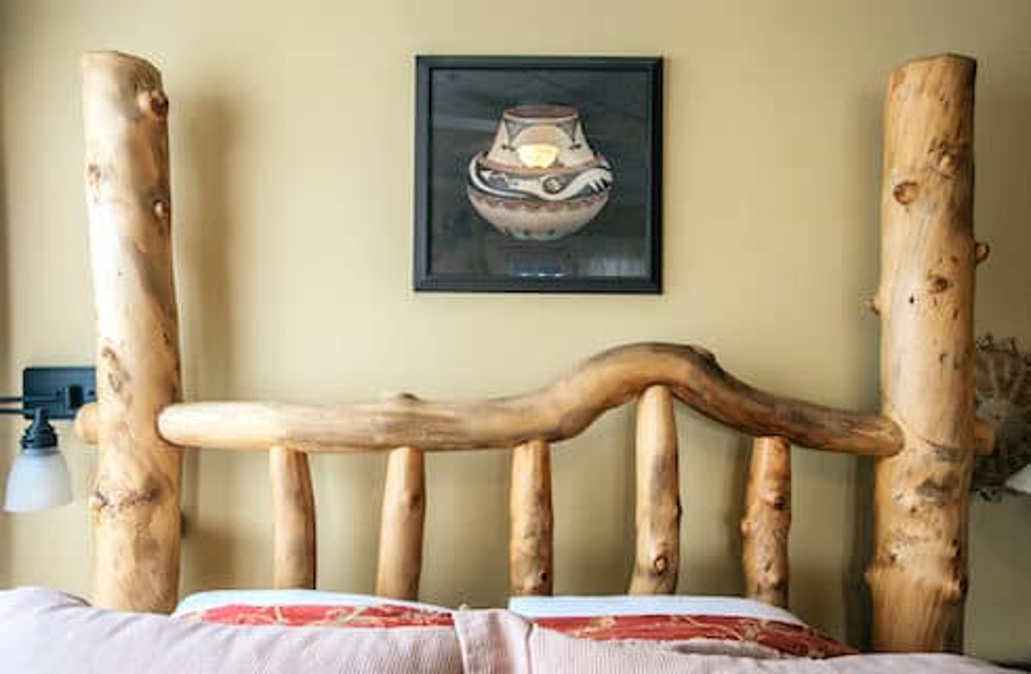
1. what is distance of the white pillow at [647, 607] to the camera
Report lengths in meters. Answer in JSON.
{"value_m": 1.74}
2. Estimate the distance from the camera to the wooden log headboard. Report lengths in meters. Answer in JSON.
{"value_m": 1.88}
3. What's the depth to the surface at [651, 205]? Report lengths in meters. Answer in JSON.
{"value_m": 2.01}
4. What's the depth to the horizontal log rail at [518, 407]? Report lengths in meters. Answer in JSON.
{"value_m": 1.88}
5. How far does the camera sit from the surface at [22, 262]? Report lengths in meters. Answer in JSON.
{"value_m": 2.06}
